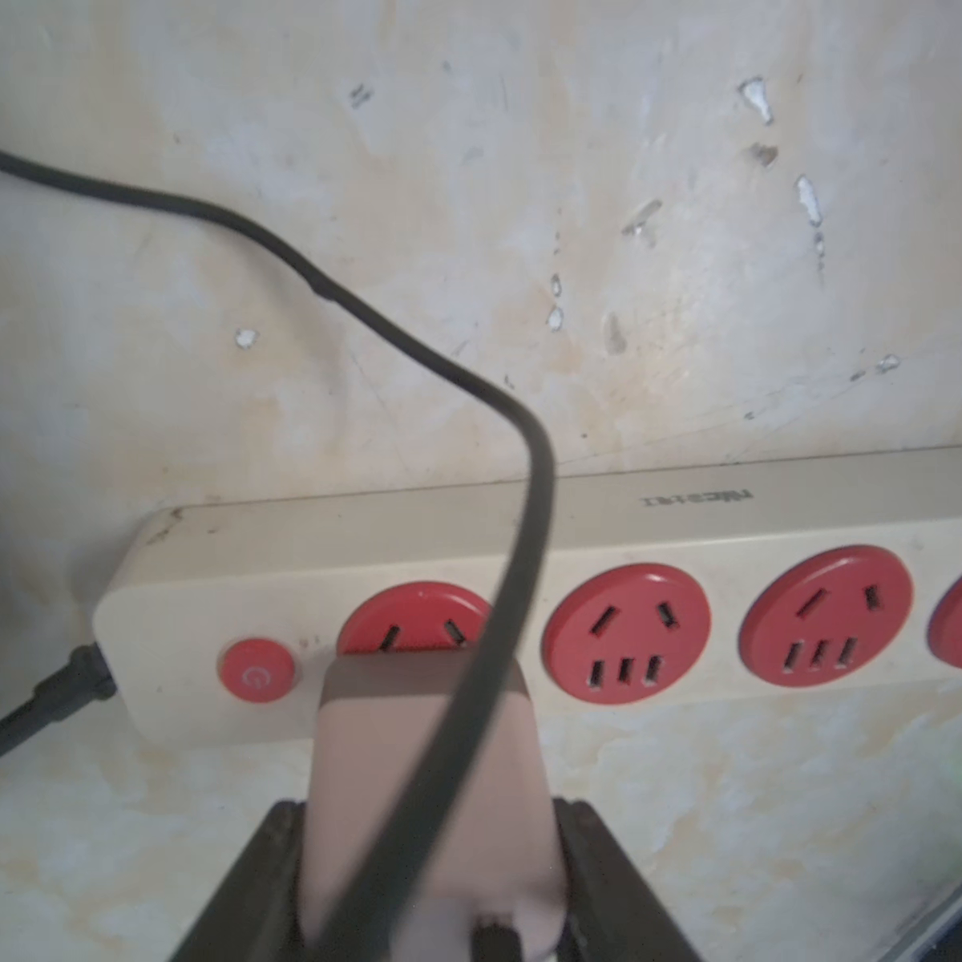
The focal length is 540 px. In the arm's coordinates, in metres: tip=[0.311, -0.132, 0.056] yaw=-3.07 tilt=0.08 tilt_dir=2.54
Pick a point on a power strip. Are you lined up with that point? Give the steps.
Power strip: pixel (232, 572)
Where the gripper would land: (401, 613)
Error right in the image: about -0.033 m
Error up in the image: about 0.031 m
Image right, in the arm's axes = (cos(yaw), sin(yaw)) = (cos(-3.07), sin(-3.07)) = (-0.997, -0.072)
Image up, in the arm's axes = (-sin(yaw), cos(yaw)) = (0.072, -0.997)
Move = error right * image right + error up * image up = -0.033 * (-0.997, -0.072) + 0.031 * (0.072, -0.997) = (0.035, -0.029) m
Goal = tip + move = (0.311, -0.132) + (0.035, -0.029) = (0.346, -0.161) m
Length of the move = sqrt(0.035^2 + (-0.029)^2) = 0.045 m
Lined up (within 0.02 m)? 0.045 >= 0.02, so no
